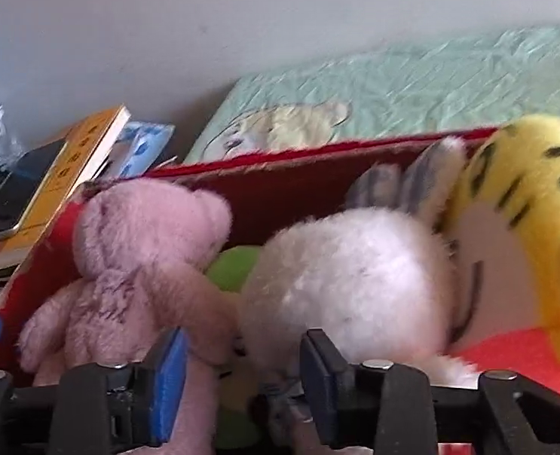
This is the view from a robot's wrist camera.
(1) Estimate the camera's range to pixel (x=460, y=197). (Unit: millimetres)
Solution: 201 mm or so.
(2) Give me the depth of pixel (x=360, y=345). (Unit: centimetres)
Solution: Roughly 16.2 cm.
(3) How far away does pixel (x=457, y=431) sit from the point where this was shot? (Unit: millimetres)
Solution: The camera is 89 mm from pixel (x=457, y=431).
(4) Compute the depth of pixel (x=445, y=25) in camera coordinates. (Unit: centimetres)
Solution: Around 61.2 cm.
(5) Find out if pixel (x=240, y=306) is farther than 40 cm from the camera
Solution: No
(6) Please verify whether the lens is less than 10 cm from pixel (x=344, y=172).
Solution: No
